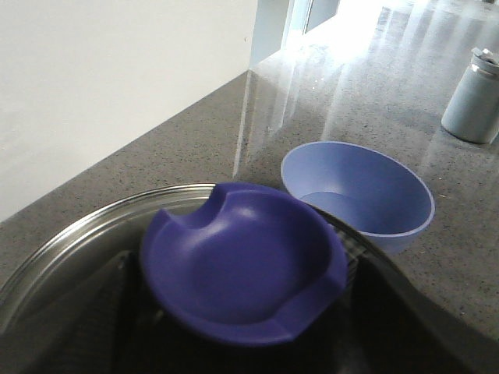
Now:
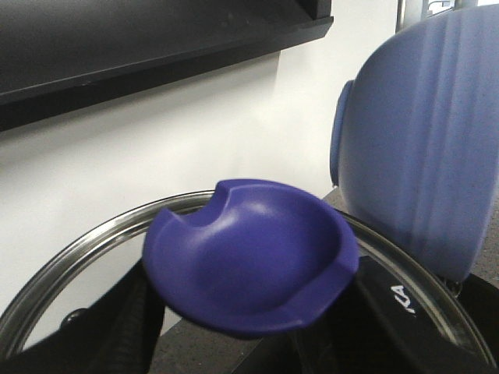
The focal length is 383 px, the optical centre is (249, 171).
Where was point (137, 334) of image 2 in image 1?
on the gripper
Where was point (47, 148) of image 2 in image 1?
out of view
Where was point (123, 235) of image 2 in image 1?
moved
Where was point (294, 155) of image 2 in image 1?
[115, 46]
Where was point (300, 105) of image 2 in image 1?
out of view
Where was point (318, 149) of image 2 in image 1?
[157, 48]
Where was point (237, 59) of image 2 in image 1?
out of view
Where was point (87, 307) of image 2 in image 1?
on the gripper
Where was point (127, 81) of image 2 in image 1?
out of view
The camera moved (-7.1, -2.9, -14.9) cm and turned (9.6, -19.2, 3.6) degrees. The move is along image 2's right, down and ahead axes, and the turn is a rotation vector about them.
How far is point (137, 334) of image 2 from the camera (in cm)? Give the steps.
In image 1: it moves with the camera, so can't triangulate
Depth by eye ≈ 10.1 cm
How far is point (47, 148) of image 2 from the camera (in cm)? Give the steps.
In image 1: out of view, so can't triangulate
Depth by eye ≈ 30.9 cm
